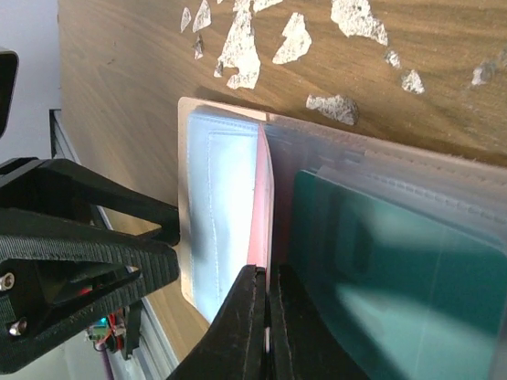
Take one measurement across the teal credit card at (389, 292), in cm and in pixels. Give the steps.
True span ≈ 6.0 cm
Edge pixels: (290, 257), (498, 332)
Apparent span = √((498 - 290)² + (332 - 257)²) = 221 px
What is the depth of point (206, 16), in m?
0.153
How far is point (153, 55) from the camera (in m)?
0.205
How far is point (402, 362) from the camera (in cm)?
8.9
